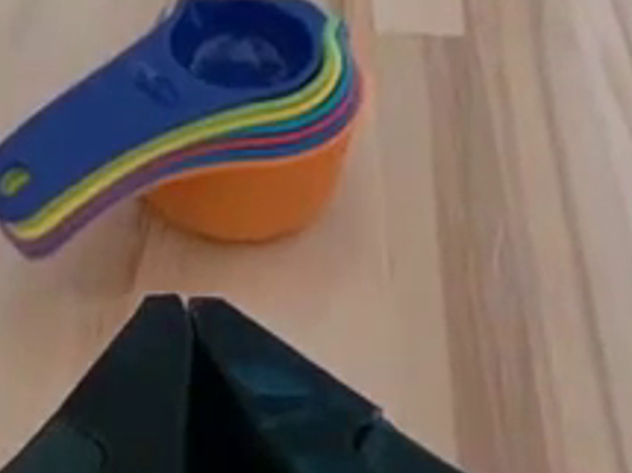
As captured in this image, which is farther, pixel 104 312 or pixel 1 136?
pixel 1 136

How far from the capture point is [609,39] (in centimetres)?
47.1

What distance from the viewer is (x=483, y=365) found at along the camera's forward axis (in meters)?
0.347

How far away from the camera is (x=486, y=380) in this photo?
343 mm

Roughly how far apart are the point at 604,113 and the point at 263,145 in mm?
186

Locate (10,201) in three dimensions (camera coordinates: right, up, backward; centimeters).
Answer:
(-9.5, 1.1, -28.6)

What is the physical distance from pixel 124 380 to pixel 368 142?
1.092 ft

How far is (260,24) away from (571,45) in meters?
0.182

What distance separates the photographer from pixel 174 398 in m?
0.079

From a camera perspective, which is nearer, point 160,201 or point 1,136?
point 160,201

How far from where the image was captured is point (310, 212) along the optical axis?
0.361m

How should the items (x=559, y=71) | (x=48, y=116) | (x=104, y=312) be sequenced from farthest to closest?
(x=559, y=71) → (x=104, y=312) → (x=48, y=116)

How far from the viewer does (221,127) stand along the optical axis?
307mm

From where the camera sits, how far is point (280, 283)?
1.163 feet

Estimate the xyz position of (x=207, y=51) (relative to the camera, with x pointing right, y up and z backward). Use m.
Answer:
(-0.039, 0.066, -0.340)

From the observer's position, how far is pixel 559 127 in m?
0.428

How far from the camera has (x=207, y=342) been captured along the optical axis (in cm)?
9.2

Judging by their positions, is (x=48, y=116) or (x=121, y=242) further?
(x=121, y=242)

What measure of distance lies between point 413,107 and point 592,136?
7.3cm

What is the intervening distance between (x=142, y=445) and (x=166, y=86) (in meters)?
0.249

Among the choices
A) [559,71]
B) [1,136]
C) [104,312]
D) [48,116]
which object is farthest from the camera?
[559,71]

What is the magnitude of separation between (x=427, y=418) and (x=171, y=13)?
162 millimetres

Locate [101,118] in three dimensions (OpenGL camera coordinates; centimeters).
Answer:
(-6.9, 3.8, -30.0)
